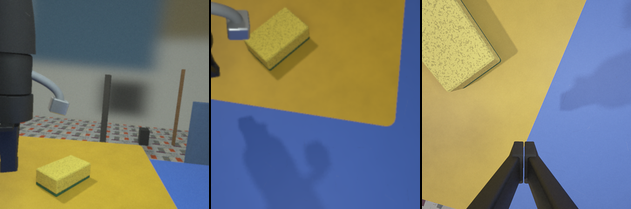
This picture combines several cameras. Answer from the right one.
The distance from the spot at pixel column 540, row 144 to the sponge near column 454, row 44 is 7.0 in.
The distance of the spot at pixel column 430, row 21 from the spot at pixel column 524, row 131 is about 6.8 in.
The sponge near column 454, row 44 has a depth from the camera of 5.2 in.
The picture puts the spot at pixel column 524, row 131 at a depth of 7.8 in.
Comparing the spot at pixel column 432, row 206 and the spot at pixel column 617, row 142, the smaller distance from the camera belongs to the spot at pixel column 617, row 142.
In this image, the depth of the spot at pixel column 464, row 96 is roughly 7.3 in.
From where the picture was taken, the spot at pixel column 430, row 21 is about 5.0 in away.
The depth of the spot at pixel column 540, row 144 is 8.1 in.
